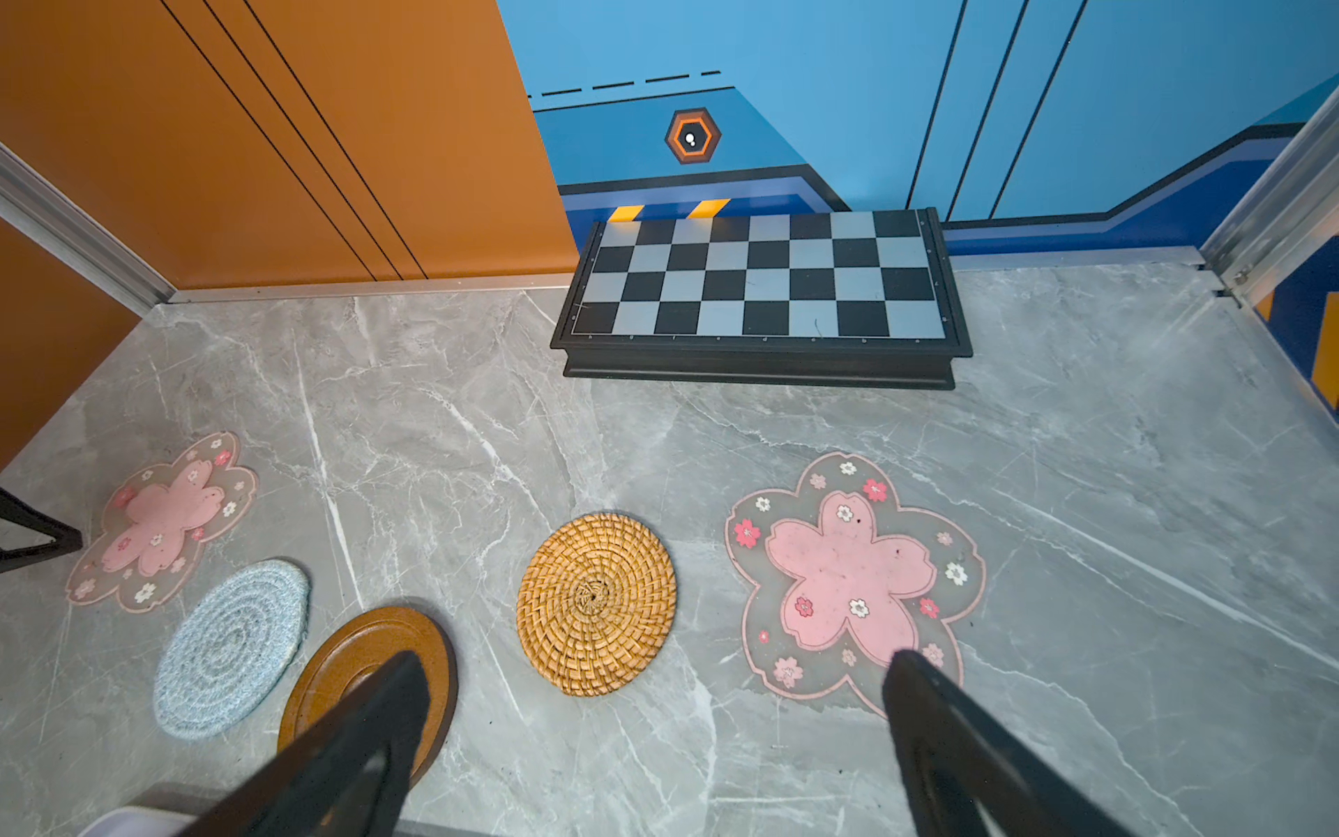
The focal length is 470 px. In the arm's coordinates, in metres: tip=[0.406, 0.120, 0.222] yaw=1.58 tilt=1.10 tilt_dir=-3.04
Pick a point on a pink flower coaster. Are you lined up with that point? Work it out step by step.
Pink flower coaster: pixel (862, 570)
Where the gripper would land, going straight down: (722, 742)
Gap right in the image ≈ 0.094 m
Gap up in the image ≈ 0.084 m
Image right, in the arm's axes = (cos(yaw), sin(yaw)) = (cos(1.58), sin(1.58)) = (-0.009, 1.000)
Image up, in the arm's axes = (-sin(yaw), cos(yaw)) = (-1.000, -0.009)
Move = gap right * image right + gap up * image up = 0.094 * (-0.009, 1.000) + 0.084 * (-1.000, -0.009) = (-0.085, 0.093) m
Goal = tip + move = (0.406, 0.120) + (-0.085, 0.093) = (0.321, 0.213) m
Length of the move = sqrt((-0.085)^2 + 0.093^2) = 0.126 m
Lined up (within 0.02 m)? 0.126 >= 0.02, so no
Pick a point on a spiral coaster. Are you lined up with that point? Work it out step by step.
Spiral coaster: pixel (234, 643)
Where the gripper would land, going straight down: (722, 742)
Gap right in the image ≈ -0.343 m
Gap up in the image ≈ 0.054 m
Image right, in the arm's axes = (cos(yaw), sin(yaw)) = (cos(1.58), sin(1.58)) = (-0.009, 1.000)
Image up, in the arm's axes = (-sin(yaw), cos(yaw)) = (-1.000, -0.009)
Move = gap right * image right + gap up * image up = -0.343 * (-0.009, 1.000) + 0.054 * (-1.000, -0.009) = (-0.051, -0.343) m
Goal = tip + move = (0.406, 0.120) + (-0.051, -0.343) = (0.355, -0.223) m
Length of the move = sqrt((-0.051)^2 + (-0.343)^2) = 0.347 m
Lined up (within 0.02 m)? 0.347 >= 0.02, so no
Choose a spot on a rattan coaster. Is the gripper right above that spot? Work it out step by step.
Rattan coaster: pixel (597, 585)
Where the gripper would land, going straight down: (722, 742)
Gap right in the image ≈ -0.077 m
Gap up in the image ≈ 0.082 m
Image right, in the arm's axes = (cos(yaw), sin(yaw)) = (cos(1.58), sin(1.58)) = (-0.009, 1.000)
Image up, in the arm's axes = (-sin(yaw), cos(yaw)) = (-1.000, -0.009)
Move = gap right * image right + gap up * image up = -0.077 * (-0.009, 1.000) + 0.082 * (-1.000, -0.009) = (-0.081, -0.078) m
Goal = tip + move = (0.406, 0.120) + (-0.081, -0.078) = (0.325, 0.042) m
Length of the move = sqrt((-0.081)^2 + (-0.078)^2) = 0.112 m
Lined up (within 0.02 m)? 0.112 >= 0.02, so no
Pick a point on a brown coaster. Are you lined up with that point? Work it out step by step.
Brown coaster: pixel (388, 632)
Where the gripper would land, going straight down: (722, 742)
Gap right in the image ≈ -0.218 m
Gap up in the image ≈ 0.057 m
Image right, in the arm's axes = (cos(yaw), sin(yaw)) = (cos(1.58), sin(1.58)) = (-0.009, 1.000)
Image up, in the arm's axes = (-sin(yaw), cos(yaw)) = (-1.000, -0.009)
Move = gap right * image right + gap up * image up = -0.218 * (-0.009, 1.000) + 0.057 * (-1.000, -0.009) = (-0.055, -0.219) m
Goal = tip + move = (0.406, 0.120) + (-0.055, -0.219) = (0.351, -0.099) m
Length of the move = sqrt((-0.055)^2 + (-0.219)^2) = 0.226 m
Lined up (within 0.02 m)? 0.226 >= 0.02, so no
